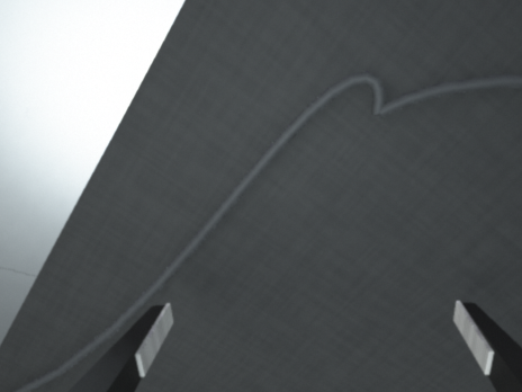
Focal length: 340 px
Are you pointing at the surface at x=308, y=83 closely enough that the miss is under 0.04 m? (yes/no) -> No
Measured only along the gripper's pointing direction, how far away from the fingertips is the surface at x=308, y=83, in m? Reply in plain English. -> 0.010 m along the approach axis.
